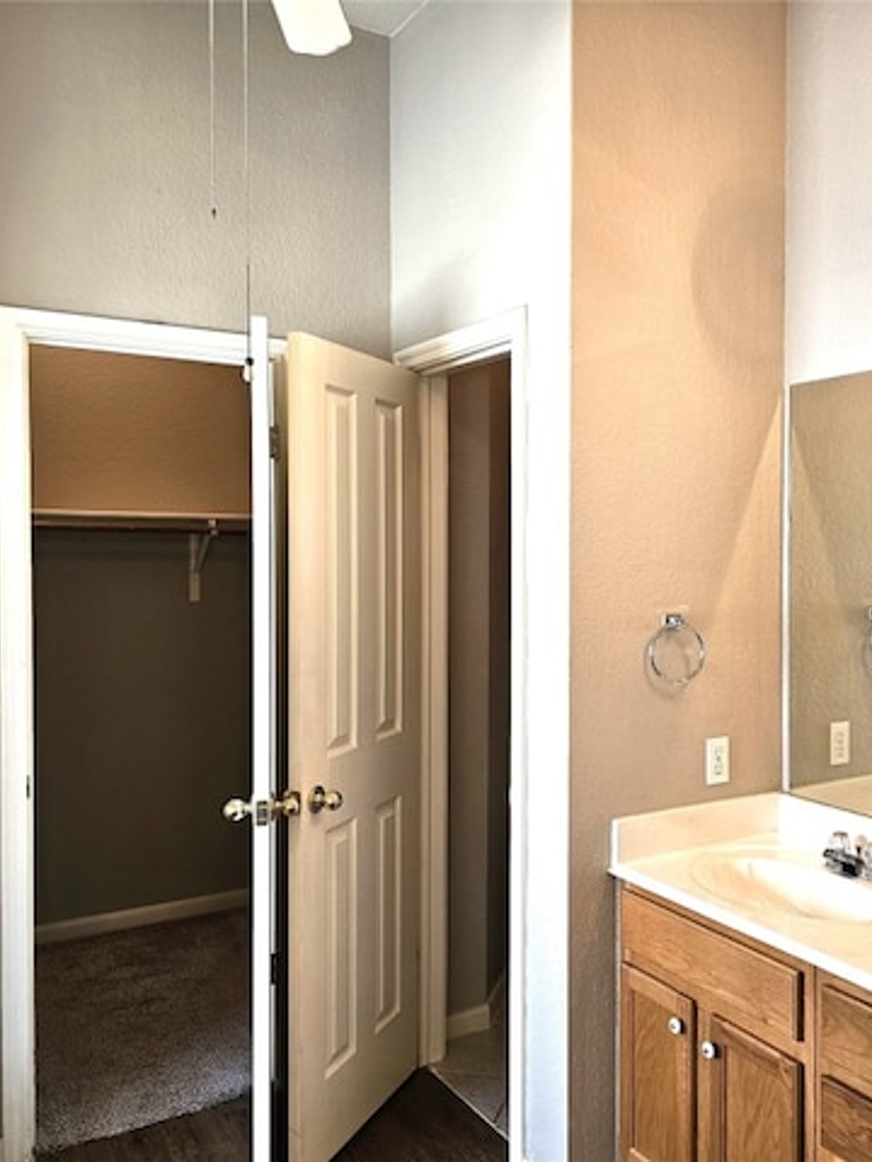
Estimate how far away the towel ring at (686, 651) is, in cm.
239.6
